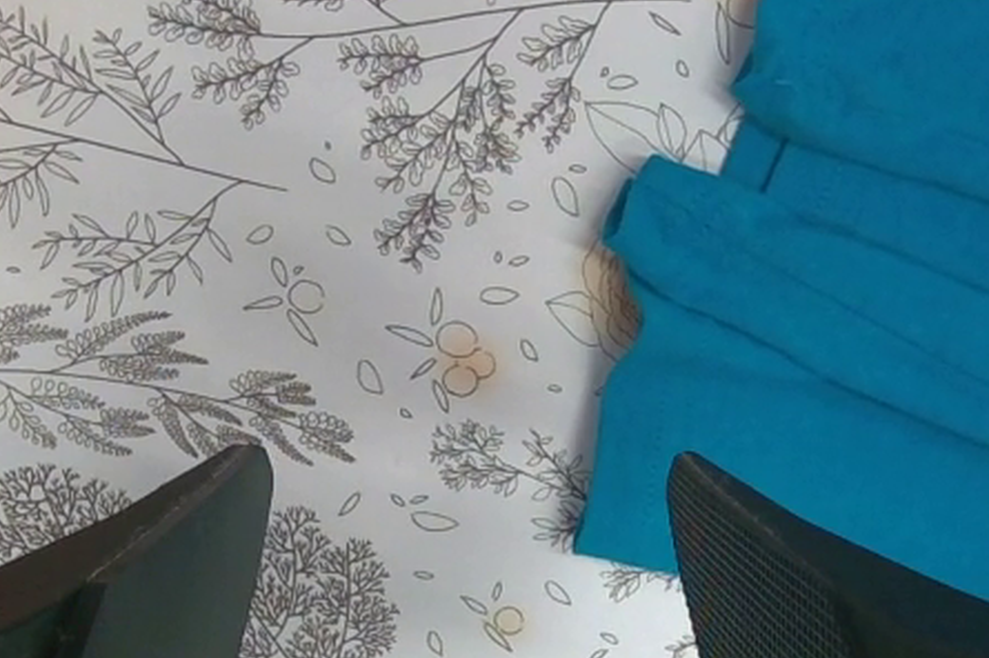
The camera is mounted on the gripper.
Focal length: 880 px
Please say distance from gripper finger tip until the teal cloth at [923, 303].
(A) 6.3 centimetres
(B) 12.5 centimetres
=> (B) 12.5 centimetres
